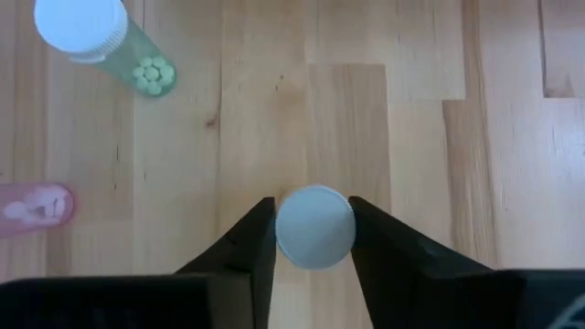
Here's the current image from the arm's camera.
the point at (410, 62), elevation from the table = 0 mm.
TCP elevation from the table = 46 mm.
